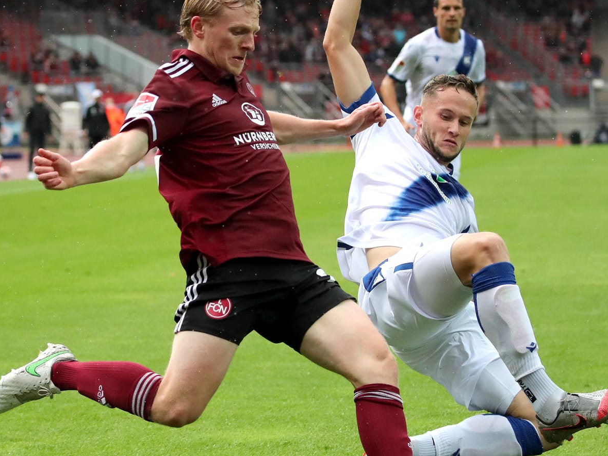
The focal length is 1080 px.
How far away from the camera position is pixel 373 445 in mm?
3763

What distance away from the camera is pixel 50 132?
32557mm

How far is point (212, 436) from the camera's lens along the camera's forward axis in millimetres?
5009

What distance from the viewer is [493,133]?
42111 millimetres

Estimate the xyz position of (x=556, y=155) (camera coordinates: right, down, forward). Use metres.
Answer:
(7.20, -2.09, 31.07)

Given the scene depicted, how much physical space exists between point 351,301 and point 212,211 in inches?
24.4

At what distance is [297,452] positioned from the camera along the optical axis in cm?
471

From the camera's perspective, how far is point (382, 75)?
45.5 meters

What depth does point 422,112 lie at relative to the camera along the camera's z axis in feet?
15.8

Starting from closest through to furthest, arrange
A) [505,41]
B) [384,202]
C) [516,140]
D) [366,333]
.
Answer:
[366,333] → [384,202] → [516,140] → [505,41]

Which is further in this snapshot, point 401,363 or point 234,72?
point 401,363

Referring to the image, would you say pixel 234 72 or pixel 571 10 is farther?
pixel 571 10

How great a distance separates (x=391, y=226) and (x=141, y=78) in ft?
128

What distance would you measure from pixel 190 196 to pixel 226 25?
2.11ft

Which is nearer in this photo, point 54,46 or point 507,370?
point 507,370

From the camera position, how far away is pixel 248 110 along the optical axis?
4.11 m

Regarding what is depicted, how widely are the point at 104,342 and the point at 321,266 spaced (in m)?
3.61

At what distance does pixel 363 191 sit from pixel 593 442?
60.2 inches

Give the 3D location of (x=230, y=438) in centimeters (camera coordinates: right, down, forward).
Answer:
(-34, 96, 495)

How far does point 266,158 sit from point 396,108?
571cm

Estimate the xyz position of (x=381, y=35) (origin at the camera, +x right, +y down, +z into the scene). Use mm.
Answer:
(3561, -8875, 49777)

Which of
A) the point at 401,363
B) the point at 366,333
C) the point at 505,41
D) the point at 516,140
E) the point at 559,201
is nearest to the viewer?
the point at 366,333

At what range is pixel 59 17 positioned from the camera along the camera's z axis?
4683 cm
